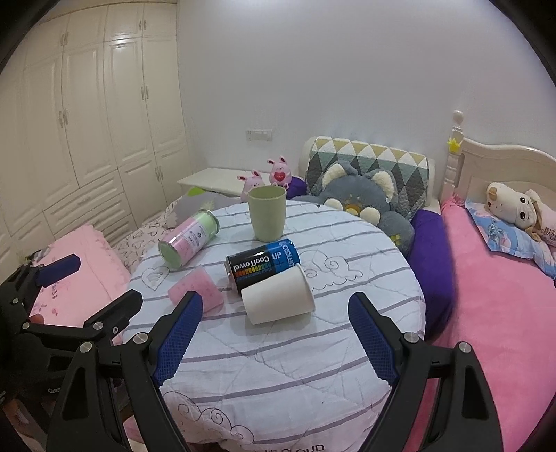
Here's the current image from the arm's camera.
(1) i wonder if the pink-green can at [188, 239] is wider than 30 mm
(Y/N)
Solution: Y
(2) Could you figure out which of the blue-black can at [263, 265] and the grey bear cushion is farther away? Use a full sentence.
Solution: In terms of distance to the camera, between the blue-black can at [263, 265] and the grey bear cushion the larger belongs to the grey bear cushion.
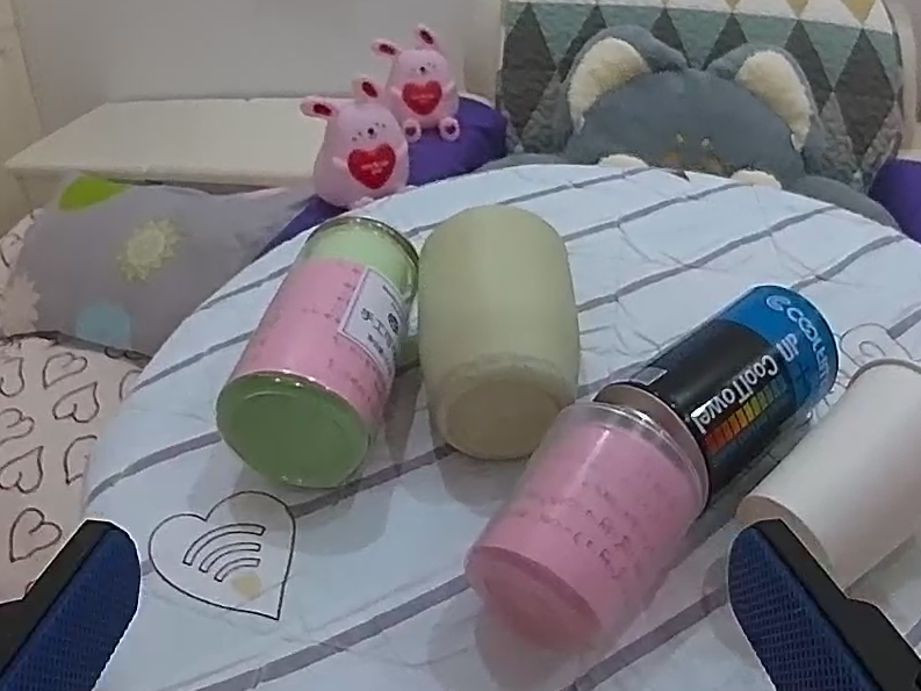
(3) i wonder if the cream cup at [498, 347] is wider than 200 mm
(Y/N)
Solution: N
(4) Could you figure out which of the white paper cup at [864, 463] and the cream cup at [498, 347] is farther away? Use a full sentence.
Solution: In terms of distance to the camera, between the white paper cup at [864, 463] and the cream cup at [498, 347] the larger belongs to the cream cup.
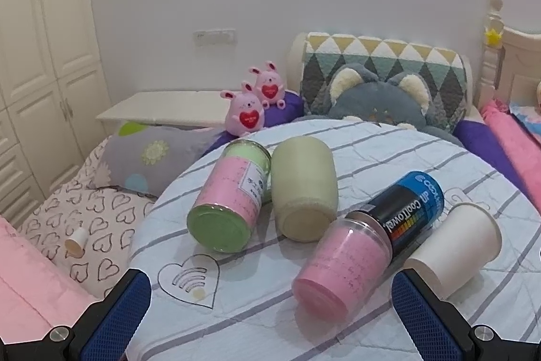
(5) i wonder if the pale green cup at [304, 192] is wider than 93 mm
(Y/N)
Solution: N
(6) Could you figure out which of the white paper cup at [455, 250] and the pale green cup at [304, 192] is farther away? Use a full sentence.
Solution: In terms of distance to the camera, between the white paper cup at [455, 250] and the pale green cup at [304, 192] the larger belongs to the pale green cup.
